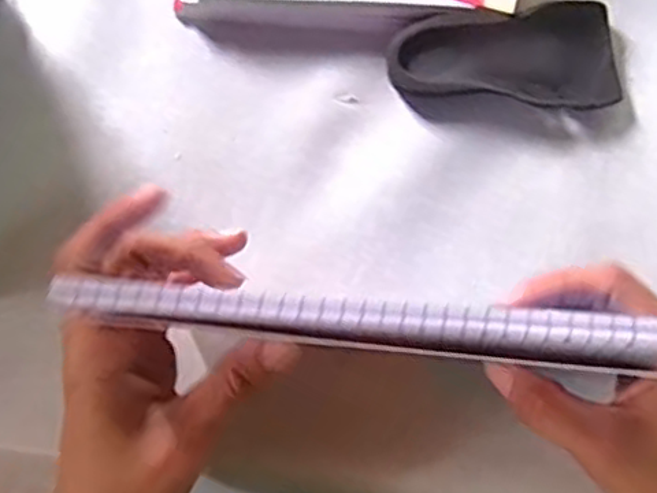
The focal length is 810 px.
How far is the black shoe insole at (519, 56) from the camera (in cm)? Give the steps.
Edge pixels: (386, 56), (616, 56)
Physical span ≈ 12.2 cm
Apparent span = 616 - 386 = 230 px
Distance from the camera = focal length * physical span / apparent span = 810 * 12.2 / 230 = 43.0 cm
